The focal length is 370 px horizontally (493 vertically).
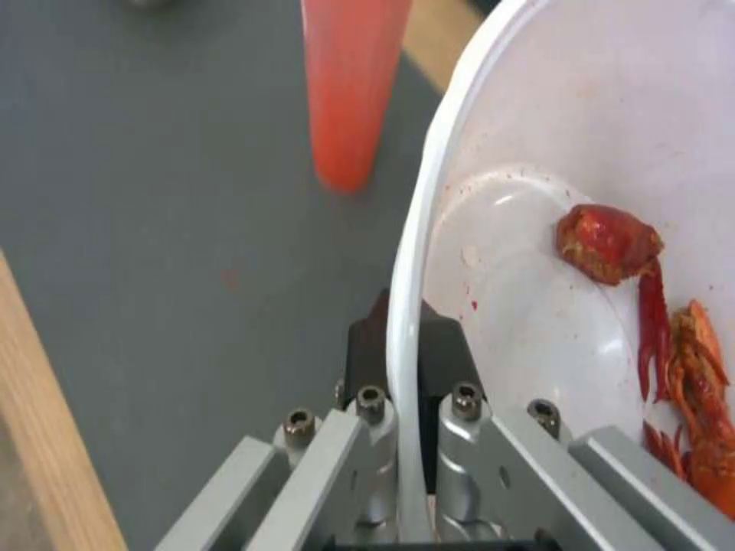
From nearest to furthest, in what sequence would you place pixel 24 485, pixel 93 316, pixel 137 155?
pixel 24 485
pixel 93 316
pixel 137 155

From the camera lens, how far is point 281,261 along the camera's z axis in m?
0.34

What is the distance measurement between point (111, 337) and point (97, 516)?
0.320 ft

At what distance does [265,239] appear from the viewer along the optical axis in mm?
344

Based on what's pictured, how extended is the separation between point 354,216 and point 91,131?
26.3cm

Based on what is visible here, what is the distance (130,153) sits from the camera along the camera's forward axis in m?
0.35

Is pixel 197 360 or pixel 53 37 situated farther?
pixel 53 37

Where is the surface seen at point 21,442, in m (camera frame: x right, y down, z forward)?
(-0.242, 0.085, 0.256)

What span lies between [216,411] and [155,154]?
205mm

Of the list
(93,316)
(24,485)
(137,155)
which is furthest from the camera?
(137,155)

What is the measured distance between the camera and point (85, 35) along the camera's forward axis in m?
0.40

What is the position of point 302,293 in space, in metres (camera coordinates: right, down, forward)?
(-0.059, 0.010, 0.330)

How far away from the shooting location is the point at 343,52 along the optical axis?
0.744 feet

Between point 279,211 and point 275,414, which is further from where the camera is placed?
point 279,211

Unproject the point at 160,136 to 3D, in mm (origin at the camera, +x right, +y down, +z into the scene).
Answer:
(-208, -107, 367)

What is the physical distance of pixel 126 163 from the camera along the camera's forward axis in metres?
0.35

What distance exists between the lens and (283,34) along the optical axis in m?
0.45

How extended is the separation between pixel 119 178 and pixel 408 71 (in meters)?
0.33

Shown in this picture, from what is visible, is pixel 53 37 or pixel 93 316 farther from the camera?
pixel 53 37

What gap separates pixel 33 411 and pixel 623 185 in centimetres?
40.1

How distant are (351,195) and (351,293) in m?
0.08

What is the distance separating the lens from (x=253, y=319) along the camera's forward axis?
1.029 feet

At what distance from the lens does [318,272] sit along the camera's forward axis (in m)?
0.34
